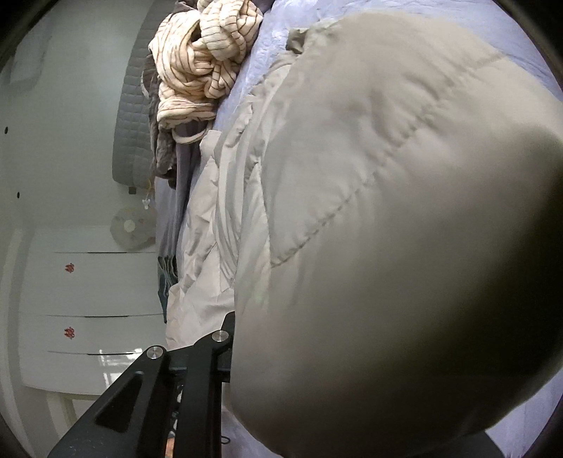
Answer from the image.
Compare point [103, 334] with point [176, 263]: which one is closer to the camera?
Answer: point [176, 263]
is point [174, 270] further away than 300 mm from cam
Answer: yes
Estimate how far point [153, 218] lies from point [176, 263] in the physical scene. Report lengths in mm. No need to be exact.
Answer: 1505
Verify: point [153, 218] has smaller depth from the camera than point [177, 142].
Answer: no
